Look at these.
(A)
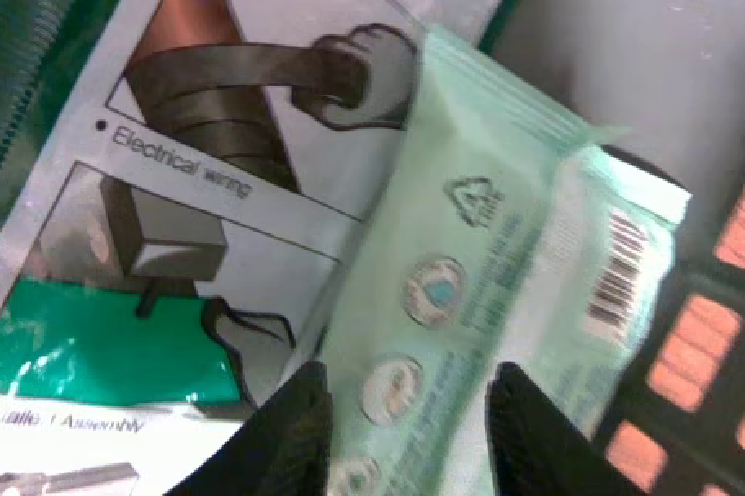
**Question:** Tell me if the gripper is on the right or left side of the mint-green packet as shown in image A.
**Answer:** left

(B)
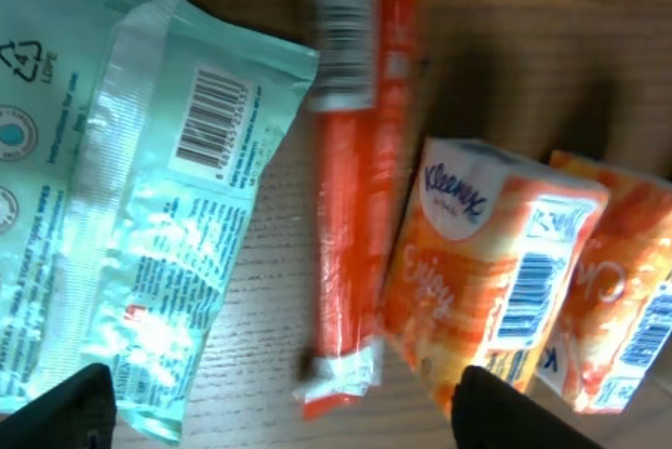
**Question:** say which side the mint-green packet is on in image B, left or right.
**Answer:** left

